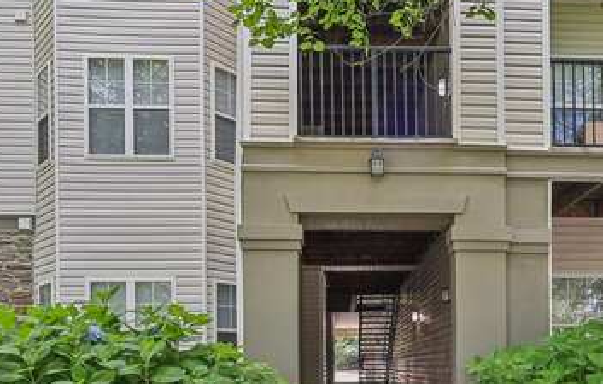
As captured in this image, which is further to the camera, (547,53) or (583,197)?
(583,197)

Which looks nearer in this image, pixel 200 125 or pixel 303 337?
pixel 200 125

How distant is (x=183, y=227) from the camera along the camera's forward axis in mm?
8708

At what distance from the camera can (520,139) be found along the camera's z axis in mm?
7801

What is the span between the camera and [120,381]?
475cm

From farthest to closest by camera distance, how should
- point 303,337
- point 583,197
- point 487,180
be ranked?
point 303,337
point 583,197
point 487,180

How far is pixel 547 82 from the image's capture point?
7823 mm

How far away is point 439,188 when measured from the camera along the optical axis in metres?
7.65

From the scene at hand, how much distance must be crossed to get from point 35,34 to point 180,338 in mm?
6276

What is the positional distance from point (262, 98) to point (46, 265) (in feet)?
11.6

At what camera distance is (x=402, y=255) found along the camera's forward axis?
11793 millimetres

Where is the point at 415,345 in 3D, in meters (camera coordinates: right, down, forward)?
(1.90, 2.54, 12.10)

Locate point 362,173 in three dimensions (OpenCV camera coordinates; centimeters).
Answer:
(65, -20, 768)

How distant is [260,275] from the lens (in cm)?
763

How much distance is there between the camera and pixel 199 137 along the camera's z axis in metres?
8.76

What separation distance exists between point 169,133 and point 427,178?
10.2 ft

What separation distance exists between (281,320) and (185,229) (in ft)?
5.94

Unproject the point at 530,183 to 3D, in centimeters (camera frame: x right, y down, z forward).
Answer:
(249, -9, 781)

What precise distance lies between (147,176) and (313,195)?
2.17 meters

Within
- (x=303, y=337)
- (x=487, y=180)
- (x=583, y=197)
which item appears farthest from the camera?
(x=303, y=337)

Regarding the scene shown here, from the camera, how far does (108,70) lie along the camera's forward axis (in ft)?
29.0

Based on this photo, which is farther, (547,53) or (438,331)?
(438,331)

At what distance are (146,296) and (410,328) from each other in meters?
5.72
